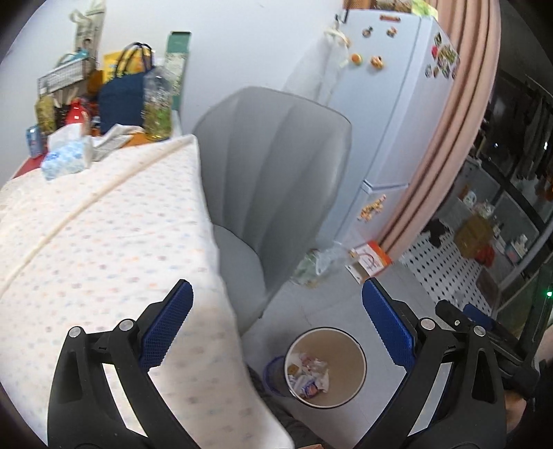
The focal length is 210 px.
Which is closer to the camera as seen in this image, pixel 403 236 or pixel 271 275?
pixel 271 275

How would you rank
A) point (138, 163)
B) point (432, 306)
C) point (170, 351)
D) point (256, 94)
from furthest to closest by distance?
1. point (432, 306)
2. point (256, 94)
3. point (138, 163)
4. point (170, 351)

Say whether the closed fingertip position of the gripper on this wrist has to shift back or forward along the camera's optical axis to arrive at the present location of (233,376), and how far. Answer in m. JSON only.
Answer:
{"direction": "forward", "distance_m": 0.034}

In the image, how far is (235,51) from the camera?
2.367ft

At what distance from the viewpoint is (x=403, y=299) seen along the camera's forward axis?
1149 millimetres

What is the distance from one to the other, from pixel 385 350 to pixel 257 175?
3.554 feet

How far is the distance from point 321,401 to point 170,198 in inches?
26.96

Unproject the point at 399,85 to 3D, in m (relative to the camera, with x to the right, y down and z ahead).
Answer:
(0.487, -0.539, 0.612)

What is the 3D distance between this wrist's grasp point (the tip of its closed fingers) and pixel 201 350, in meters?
0.128

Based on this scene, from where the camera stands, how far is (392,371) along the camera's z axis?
2.575 feet

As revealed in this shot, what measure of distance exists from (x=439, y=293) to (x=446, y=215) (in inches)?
55.38

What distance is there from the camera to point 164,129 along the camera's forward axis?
0.490 m

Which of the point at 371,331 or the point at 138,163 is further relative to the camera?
the point at 371,331

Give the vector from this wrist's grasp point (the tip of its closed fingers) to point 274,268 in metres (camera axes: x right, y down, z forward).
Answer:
(-0.004, 0.089, 0.425)

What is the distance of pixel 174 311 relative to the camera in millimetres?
86

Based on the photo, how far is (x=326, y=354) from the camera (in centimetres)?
61.4

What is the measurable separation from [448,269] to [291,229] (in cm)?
189.1

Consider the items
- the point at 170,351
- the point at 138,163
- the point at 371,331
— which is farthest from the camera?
the point at 371,331

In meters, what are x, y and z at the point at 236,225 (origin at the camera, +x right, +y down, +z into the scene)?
(-0.131, 0.012, 0.690)

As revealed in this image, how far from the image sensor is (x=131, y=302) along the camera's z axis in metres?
0.187

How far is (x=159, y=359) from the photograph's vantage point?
0.064m

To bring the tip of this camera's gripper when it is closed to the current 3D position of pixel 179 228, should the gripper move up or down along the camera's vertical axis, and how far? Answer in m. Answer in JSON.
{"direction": "up", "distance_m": 0.025}

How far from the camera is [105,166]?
0.335 meters

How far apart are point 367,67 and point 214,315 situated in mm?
1037

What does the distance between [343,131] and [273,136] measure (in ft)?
0.656

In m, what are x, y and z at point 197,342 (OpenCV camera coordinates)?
(-0.080, 0.123, 0.180)

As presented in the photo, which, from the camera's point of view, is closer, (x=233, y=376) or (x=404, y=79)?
(x=233, y=376)
